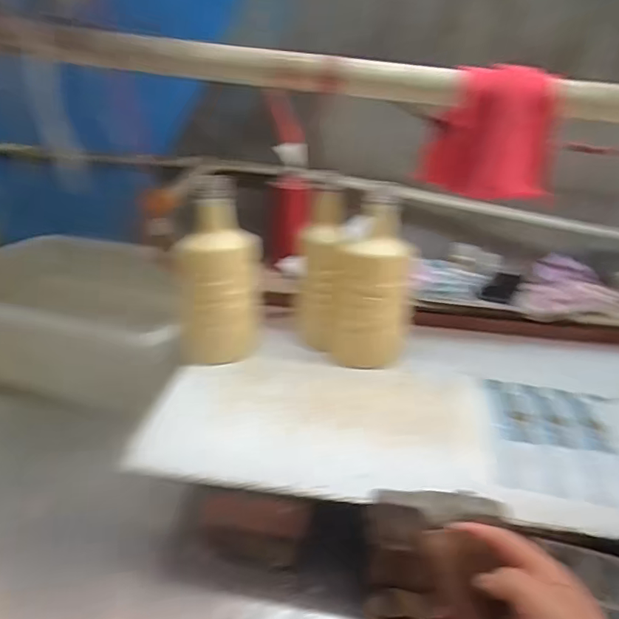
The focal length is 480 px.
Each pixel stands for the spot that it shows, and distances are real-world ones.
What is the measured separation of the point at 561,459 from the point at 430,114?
43.4cm

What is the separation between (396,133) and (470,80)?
0.319 m

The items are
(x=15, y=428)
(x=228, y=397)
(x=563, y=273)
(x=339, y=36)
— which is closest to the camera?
(x=228, y=397)

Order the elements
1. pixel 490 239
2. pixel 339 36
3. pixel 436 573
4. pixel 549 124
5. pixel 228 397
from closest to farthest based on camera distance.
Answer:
pixel 436 573 < pixel 549 124 < pixel 228 397 < pixel 339 36 < pixel 490 239

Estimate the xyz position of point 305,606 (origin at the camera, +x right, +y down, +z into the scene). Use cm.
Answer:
(-0.4, 32.5, 52.7)

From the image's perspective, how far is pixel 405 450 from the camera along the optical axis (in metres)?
0.579

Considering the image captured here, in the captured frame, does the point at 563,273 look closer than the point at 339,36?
No

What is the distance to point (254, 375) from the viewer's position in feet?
2.226

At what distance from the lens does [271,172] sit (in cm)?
95.4

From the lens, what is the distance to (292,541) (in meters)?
0.530

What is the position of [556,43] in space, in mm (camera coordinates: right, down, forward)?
(401, -431, 784)

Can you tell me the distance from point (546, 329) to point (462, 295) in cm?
23.1

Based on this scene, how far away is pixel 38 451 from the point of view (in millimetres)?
720

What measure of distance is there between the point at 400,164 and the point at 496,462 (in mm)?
539

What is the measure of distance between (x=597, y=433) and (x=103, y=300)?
2.769 ft

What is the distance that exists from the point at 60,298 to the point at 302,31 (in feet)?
2.206

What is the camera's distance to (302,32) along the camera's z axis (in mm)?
895

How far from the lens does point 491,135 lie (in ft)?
1.839

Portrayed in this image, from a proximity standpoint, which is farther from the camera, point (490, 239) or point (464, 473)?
point (490, 239)

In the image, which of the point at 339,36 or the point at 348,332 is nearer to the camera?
the point at 348,332

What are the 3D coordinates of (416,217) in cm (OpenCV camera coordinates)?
(28.3, -24.4, 128.1)

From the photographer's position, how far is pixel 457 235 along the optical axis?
3.985 ft

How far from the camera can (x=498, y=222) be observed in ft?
3.540
